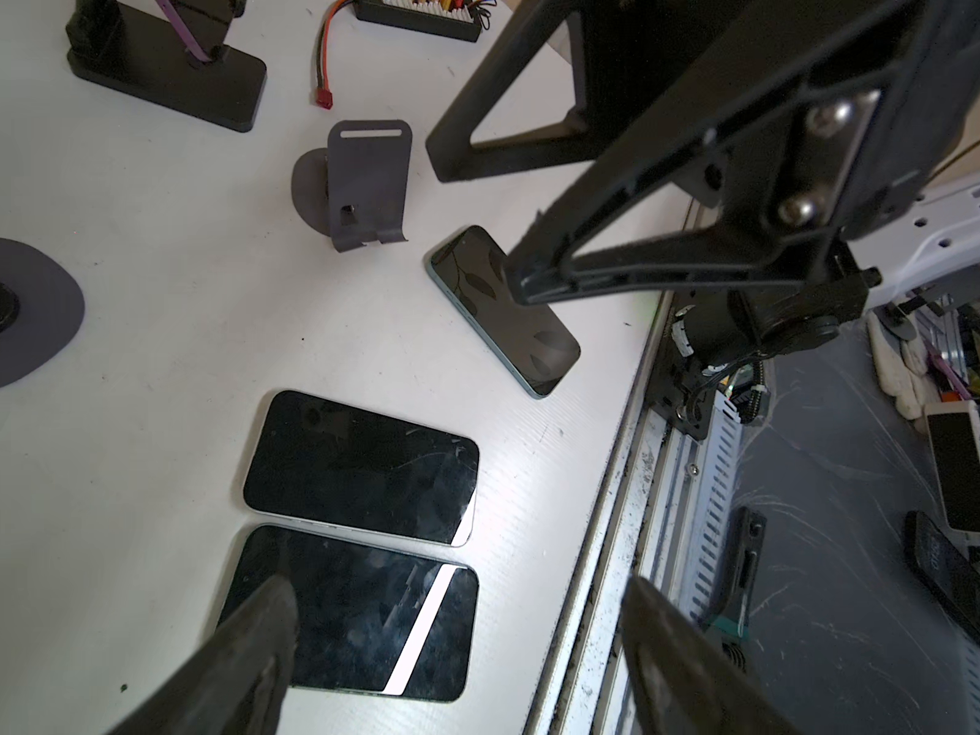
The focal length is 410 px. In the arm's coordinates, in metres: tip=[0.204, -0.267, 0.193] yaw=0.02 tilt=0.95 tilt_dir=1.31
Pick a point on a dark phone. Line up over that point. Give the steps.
Dark phone: pixel (345, 465)
Going straight down, the gripper lands at: (350, 584)
Offset right in the picture ≈ -0.010 m
Offset up in the picture ≈ 0.063 m
Picture right, in the arm's axes = (cos(yaw), sin(yaw)) = (cos(0.02), sin(0.02)) = (1.000, 0.020)
Picture up, in the arm's axes = (-sin(yaw), cos(yaw)) = (-0.020, 1.000)
Move = offset right * picture right + offset up * picture up = -0.010 * (1.000, 0.020) + 0.063 * (-0.020, 1.000) = (-0.011, 0.063) m
Target = tip + move = (0.204, -0.267) + (-0.011, 0.063) = (0.193, -0.204) m
Distance to move = sqrt((-0.011)^2 + 0.063^2) = 0.064 m
Already lined up (within 0.02 m)? 0.064 >= 0.02, so no
